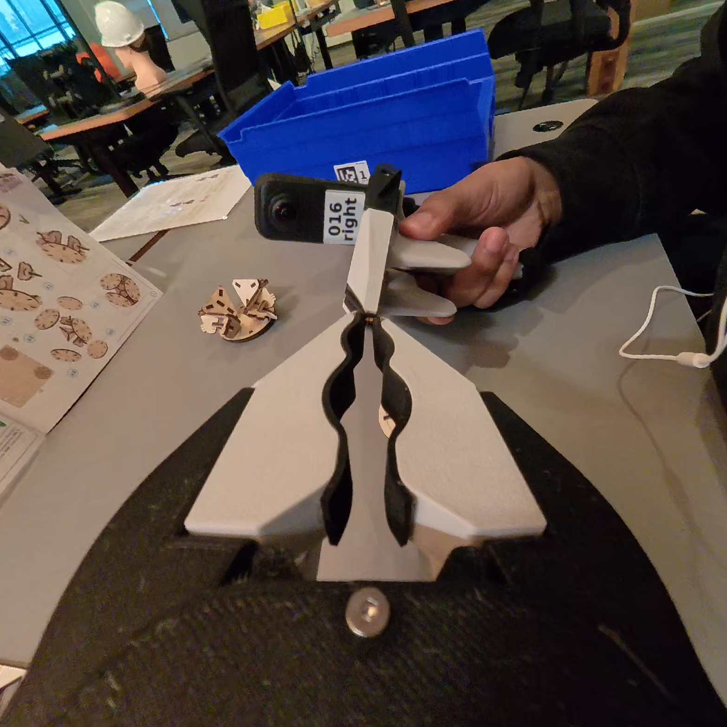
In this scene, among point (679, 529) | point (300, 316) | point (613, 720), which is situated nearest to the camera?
point (613, 720)

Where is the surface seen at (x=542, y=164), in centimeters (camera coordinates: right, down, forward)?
(12.2, -13.7, 24.8)

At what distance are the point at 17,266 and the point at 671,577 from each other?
0.485 meters

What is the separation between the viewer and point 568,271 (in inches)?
10.89

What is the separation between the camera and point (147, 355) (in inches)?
13.95

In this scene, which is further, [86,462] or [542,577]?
[86,462]

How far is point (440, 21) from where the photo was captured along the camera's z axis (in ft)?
4.211

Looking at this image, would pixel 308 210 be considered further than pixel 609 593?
Yes

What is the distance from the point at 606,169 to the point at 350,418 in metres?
0.244

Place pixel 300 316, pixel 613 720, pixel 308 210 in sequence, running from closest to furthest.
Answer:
pixel 613 720 → pixel 308 210 → pixel 300 316

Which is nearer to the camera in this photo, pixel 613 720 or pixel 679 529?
pixel 613 720

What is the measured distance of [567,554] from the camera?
0.060m

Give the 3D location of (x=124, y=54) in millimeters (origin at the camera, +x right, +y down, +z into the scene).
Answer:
(-1389, -1820, 2196)

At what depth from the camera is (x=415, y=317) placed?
0.289 m

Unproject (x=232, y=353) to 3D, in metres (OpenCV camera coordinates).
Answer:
(-0.110, -0.010, 0.321)

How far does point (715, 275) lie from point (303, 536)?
12.76 inches

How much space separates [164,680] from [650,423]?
22.4 cm

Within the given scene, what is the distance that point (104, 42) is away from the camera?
7.084 ft

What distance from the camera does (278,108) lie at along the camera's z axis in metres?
0.524

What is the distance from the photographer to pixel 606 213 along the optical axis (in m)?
0.261

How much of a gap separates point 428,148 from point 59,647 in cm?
43.3

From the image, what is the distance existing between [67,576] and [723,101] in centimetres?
51.0

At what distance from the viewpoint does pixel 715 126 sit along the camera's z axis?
0.246 meters
